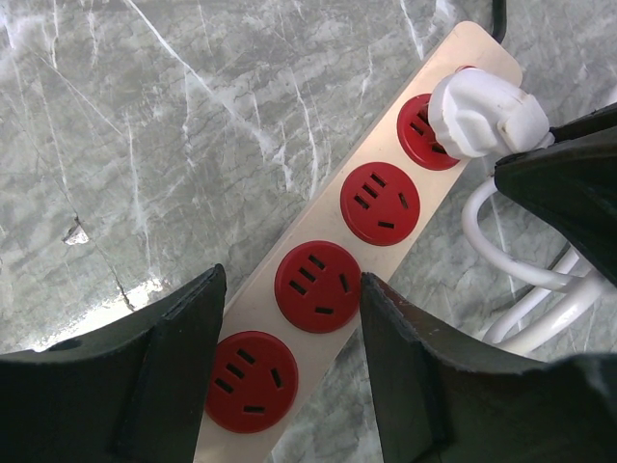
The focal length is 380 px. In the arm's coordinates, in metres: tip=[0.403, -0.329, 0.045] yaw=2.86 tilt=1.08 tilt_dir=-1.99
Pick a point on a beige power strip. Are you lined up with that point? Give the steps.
Beige power strip: at (252, 311)
Going straight down, the gripper lands at: (292, 278)
Error right in the picture ≈ -0.015 m
Error up in the picture ≈ -0.013 m
Picture right, in the arm's axes = (cos(yaw), sin(yaw)) = (cos(2.86), sin(2.86)) = (-0.961, 0.278)
Picture up, in the arm's axes = (-sin(yaw), cos(yaw)) = (-0.278, -0.961)
Move = error right × picture right + error up × picture up = -0.015 × (-0.961, 0.278) + (-0.013) × (-0.278, -0.961) = (0.018, 0.008) m
New position = tip + move = (0.403, -0.329) + (0.018, 0.008) = (0.421, -0.321) m
Length of the move = √(0.018² + 0.008²) = 0.01970 m
Lined up (within 0.02 m)? 0.01970 < 0.02, so yes
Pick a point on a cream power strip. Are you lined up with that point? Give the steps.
Cream power strip: at (292, 315)
Going straight down, the gripper lands at: (292, 278)
Error right in the picture ≈ 0.001 m
Error up in the picture ≈ -0.014 m
Picture right, in the arm's axes = (cos(yaw), sin(yaw)) = (cos(2.86), sin(2.86)) = (-0.961, 0.278)
Picture up, in the arm's axes = (-sin(yaw), cos(yaw)) = (-0.278, -0.961)
Move = error right × picture right + error up × picture up = 0.001 × (-0.961, 0.278) + (-0.014) × (-0.278, -0.961) = (0.003, 0.014) m
New position = tip + move = (0.403, -0.329) + (0.003, 0.014) = (0.406, -0.315) m
Length of the move = √(0.003² + 0.014²) = 0.014 m
Lined up (within 0.02 m)? 0.014 < 0.02, so yes
